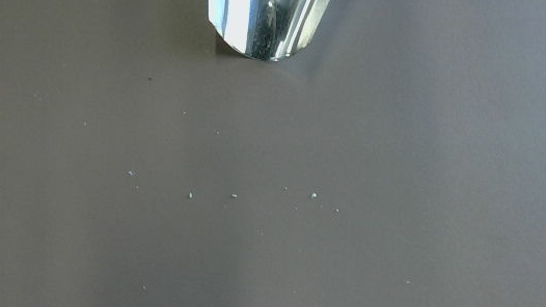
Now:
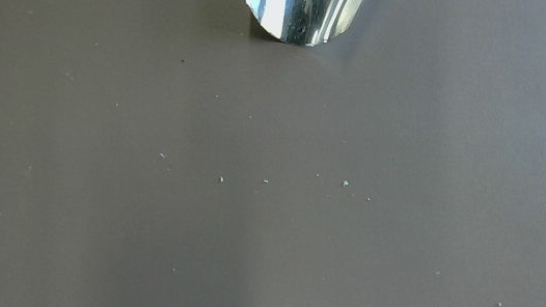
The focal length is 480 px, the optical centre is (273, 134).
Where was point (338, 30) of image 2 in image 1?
[301, 45]
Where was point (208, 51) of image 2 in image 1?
[174, 68]
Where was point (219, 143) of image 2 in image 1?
[187, 159]
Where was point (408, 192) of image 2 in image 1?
[376, 202]
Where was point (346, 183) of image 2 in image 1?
[314, 195]
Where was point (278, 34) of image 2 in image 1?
[243, 50]
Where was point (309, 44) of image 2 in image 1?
[274, 58]
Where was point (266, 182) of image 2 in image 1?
[235, 196]
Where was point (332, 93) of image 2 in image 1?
[298, 106]
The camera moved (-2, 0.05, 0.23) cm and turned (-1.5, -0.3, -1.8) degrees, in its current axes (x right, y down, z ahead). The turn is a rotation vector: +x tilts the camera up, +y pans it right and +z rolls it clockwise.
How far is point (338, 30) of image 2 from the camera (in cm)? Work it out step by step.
In image 1: (301, 45)
Lens distortion: small
Corrected for the turn = (301, 45) rotated by (1.5, 0.3, 1.8) degrees = (307, 33)
Disparity in x = 307 − 338 = -31 px
Pixels from centre = 307 − 273 = 34 px
Depth = (focal length × move right − pixels from centre × move ahead) / disparity = (480 × (-2) − 34 × 0.23) / (-31) = (-960 − 7.82) / (-31) = -967.82 / (-31) = 31.2 cm
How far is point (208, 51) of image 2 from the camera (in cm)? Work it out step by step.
In image 1: (174, 68)
Lens distortion: small
Corrected for the turn = (174, 68) rotated by (1.5, 0.3, 1.8) degrees = (179, 52)
Disparity in x = 179 − 208 = -29 px
Pixels from centre = 179 − 273 = -94 px
Depth = (focal length × move right − pixels from centre × move ahead) / disparity = (480 × (-2) − (-94) × 0.23) / (-29) = (-960 − (-21.62)) / (-29) = -938.38 / (-29) = 32.4 cm
